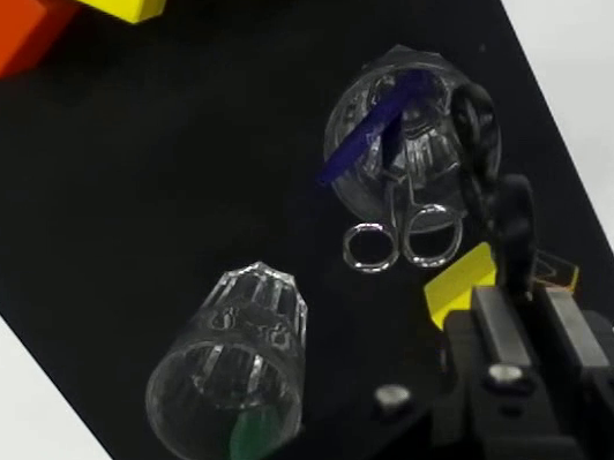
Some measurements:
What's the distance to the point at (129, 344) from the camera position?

~21.0 inches.

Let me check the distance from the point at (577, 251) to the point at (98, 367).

~12.7 inches.

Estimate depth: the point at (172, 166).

~19.1 inches.

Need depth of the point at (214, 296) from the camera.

~18.7 inches.

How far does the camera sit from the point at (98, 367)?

~21.3 inches.

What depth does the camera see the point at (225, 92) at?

~18.4 inches.

